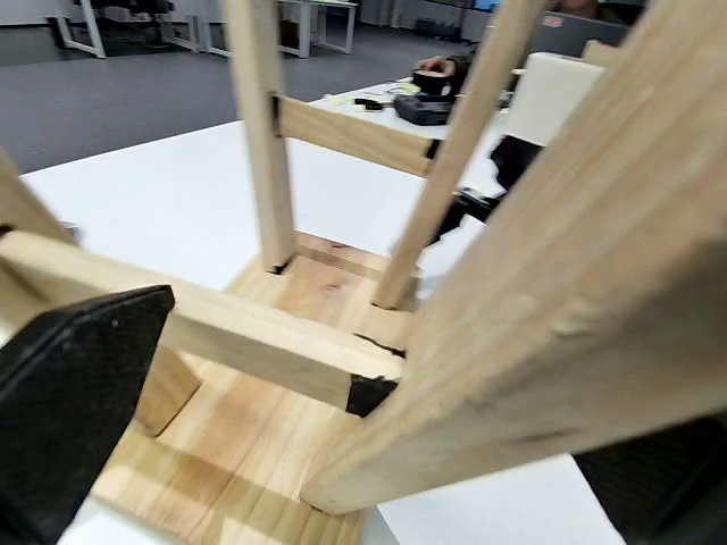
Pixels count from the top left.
Estimate depth: point (711, 352).

0.042 meters

What is the distance between point (391, 313) and point (711, 352), measured point to point?

0.258 meters

Estimate the distance from the camera to point (272, 275).

0.316 meters

Give me the range from the camera to point (289, 419).

0.211 meters

